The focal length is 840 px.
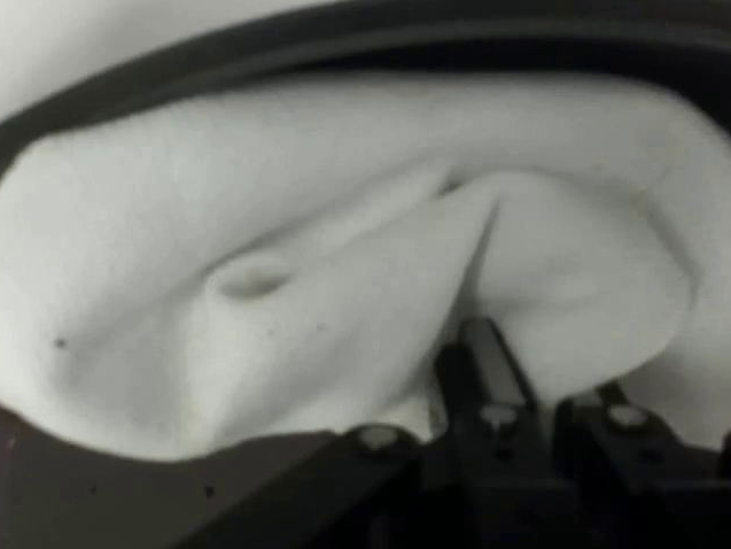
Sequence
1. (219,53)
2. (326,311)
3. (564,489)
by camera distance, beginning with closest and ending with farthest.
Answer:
(564,489)
(219,53)
(326,311)

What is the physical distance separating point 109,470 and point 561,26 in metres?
0.15

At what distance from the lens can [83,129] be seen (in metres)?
0.13

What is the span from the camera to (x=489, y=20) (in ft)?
0.38

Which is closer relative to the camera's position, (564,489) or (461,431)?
(564,489)

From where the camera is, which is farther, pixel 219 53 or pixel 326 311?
pixel 326 311

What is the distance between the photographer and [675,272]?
0.15 m

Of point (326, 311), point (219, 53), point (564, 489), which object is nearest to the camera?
point (564, 489)

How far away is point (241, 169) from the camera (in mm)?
139

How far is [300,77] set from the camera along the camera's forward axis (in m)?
0.14

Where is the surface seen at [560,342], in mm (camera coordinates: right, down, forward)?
(35, 12, 153)

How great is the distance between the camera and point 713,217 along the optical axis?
155 mm

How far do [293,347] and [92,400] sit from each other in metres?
0.04

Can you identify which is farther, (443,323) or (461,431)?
(443,323)

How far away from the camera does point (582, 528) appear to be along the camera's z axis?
97 millimetres

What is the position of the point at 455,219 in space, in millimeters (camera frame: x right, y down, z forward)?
(16, -10, 150)

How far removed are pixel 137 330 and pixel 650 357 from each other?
92mm

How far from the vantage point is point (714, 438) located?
16.6 centimetres

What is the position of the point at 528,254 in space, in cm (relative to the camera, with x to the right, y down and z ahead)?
(3.0, -0.4, 15.4)

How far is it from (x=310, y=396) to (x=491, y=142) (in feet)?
0.19

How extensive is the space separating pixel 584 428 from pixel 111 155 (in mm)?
86

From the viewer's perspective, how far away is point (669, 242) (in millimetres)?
158

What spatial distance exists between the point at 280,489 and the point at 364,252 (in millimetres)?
53
